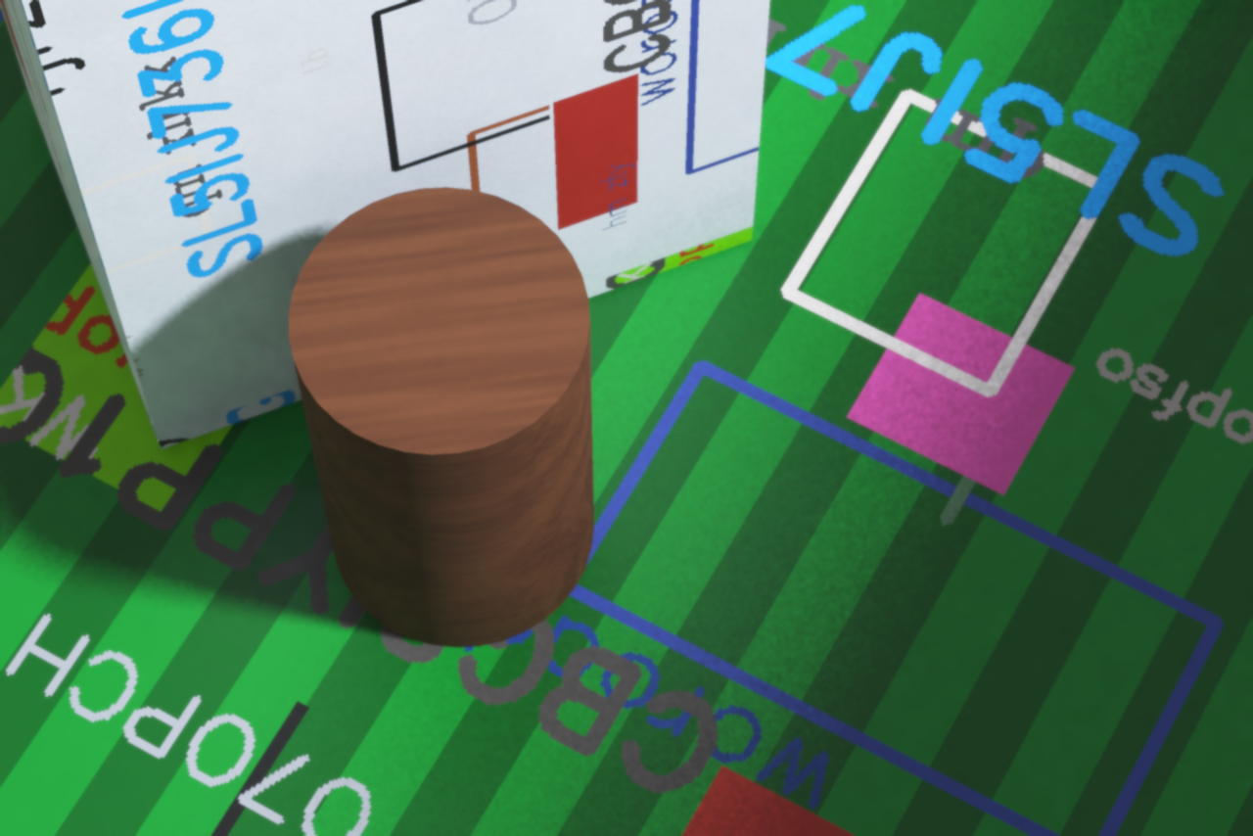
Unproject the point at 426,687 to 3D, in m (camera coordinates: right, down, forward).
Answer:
(-0.029, 0.039, 0.461)

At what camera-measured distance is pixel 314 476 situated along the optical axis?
475 mm

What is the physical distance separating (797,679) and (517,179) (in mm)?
83

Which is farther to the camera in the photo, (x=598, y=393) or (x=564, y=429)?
(x=598, y=393)

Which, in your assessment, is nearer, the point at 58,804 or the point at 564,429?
the point at 564,429

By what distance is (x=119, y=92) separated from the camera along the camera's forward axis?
390mm

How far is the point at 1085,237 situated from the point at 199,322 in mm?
140

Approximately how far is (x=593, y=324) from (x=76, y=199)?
0.09m

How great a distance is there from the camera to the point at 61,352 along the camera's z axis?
1.589 ft

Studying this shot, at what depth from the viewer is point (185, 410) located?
46.9 centimetres

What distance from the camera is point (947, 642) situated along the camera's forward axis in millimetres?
464

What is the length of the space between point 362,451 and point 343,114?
0.04m

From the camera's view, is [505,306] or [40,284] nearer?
[505,306]

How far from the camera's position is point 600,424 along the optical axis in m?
0.48

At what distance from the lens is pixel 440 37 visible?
1.338 feet

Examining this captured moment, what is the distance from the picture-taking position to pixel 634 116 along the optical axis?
1.459 feet

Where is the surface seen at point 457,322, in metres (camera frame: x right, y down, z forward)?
(-0.022, -0.012, 0.412)

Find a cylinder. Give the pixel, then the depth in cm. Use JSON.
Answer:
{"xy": [449, 412], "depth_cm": 40.6}
